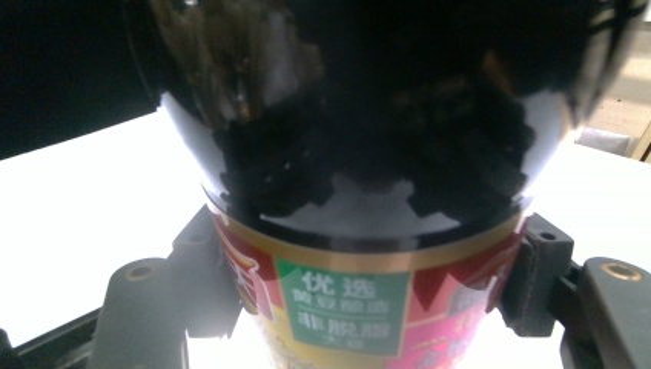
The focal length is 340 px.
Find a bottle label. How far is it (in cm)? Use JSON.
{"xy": [355, 311], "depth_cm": 6.0}
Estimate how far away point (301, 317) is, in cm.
6.4
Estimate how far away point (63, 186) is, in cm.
29.5
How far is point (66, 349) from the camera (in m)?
0.06
